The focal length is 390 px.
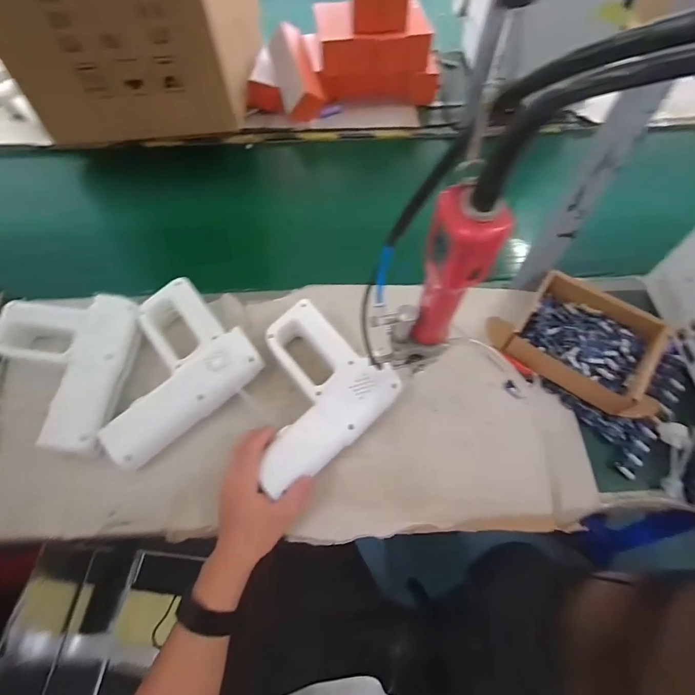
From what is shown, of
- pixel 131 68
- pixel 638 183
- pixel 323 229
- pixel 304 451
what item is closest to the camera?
pixel 304 451

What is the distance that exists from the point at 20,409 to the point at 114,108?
0.54 metres

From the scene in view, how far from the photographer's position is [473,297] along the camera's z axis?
592 millimetres

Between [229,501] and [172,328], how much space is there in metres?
0.28

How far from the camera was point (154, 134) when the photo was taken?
0.74 meters

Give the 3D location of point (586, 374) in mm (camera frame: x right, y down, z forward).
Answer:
(314, 35, 515)

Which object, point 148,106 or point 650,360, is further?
point 148,106

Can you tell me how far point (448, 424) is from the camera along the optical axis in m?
0.52

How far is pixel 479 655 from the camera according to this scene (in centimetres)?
63.2

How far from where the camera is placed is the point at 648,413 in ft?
1.66

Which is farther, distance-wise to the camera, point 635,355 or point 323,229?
point 323,229

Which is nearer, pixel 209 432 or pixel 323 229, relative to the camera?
pixel 209 432

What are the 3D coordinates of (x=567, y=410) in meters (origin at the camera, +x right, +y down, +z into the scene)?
(0.295, 0.085, 0.524)

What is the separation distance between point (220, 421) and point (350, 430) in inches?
6.65

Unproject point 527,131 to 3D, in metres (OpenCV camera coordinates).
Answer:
(0.078, -0.093, 0.169)

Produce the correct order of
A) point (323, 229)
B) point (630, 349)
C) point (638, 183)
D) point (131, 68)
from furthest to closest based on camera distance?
point (638, 183) → point (323, 229) → point (131, 68) → point (630, 349)

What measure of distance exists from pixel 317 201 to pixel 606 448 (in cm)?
69.4

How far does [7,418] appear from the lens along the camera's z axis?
0.53m

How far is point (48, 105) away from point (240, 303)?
1.738ft

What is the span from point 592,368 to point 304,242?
59.3 centimetres

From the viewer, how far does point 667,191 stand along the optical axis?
1060mm

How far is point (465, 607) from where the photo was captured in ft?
2.20

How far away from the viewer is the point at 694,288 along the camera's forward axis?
532mm
